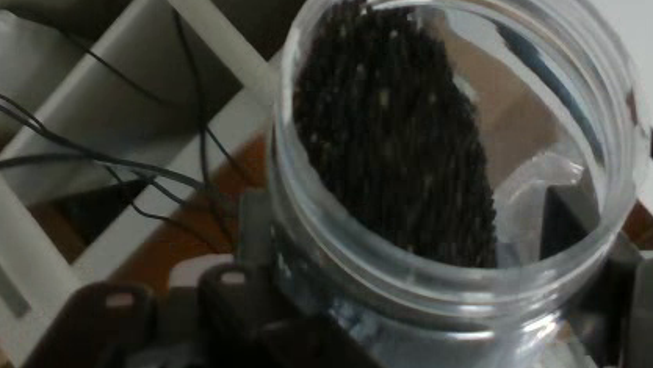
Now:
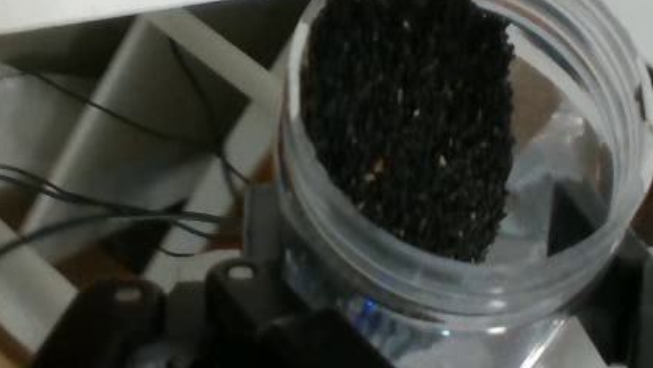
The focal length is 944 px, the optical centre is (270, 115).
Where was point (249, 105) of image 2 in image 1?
[242, 91]
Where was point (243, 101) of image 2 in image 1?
[236, 86]
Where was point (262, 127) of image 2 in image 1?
[251, 113]
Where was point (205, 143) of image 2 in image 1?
[185, 123]
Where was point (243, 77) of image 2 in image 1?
[240, 63]
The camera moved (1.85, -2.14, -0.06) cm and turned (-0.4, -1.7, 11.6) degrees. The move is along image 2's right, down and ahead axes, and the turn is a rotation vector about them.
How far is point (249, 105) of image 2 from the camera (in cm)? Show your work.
Match in image 1: (242, 91)
Lens distortion: small
With the camera's turn undone = (242, 91) rotated by (0.4, 1.7, -11.6) degrees = (265, 88)
Parallax in y = 88 - 105 = -17 px
Pixels from centre = 88 - 115 = -27 px
Depth = (focal length * move down - pixels from centre * move ahead) / parallax = (944 * (-2.14) - (-27) * (-0.06)) / (-17) = (-2020.16 - 1.62) / (-17) = -2021.78 / (-17) = 118.9 cm
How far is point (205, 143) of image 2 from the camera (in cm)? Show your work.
Match in image 1: (185, 123)
Lens distortion: small
With the camera's turn undone = (185, 123) rotated by (0.4, 1.7, -11.6) degrees = (216, 131)
Parallax in y = 131 - 143 = -12 px
Pixels from centre = 131 - 115 = 16 px
Depth = (focal length * move down - pixels from centre * move ahead) / parallax = (944 * (-2.14) - 16 * (-0.06)) / (-12) = (-2020.16 - (-0.96)) / (-12) = -2019.2 / (-12) = 168.3 cm
